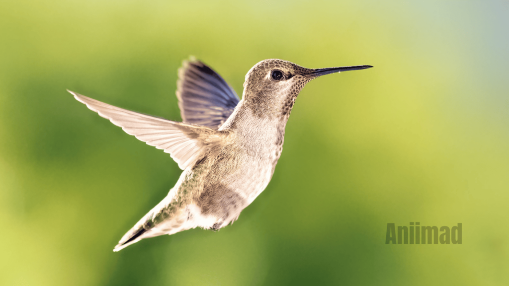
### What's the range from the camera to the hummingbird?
11.5 cm

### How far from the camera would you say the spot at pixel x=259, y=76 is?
11.6 cm

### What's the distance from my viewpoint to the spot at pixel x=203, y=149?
11.7 cm

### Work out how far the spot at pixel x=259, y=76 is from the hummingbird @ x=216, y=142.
2.4 cm

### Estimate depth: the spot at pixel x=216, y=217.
12.7 cm

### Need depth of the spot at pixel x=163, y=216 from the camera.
12.3 cm

